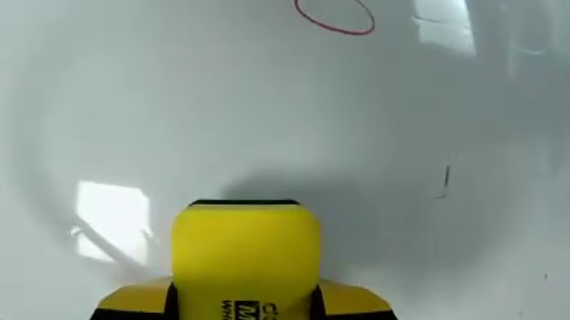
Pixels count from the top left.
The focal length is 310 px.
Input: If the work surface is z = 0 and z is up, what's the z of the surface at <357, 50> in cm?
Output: 0.0 centimetres
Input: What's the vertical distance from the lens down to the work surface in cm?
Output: 14.7 centimetres
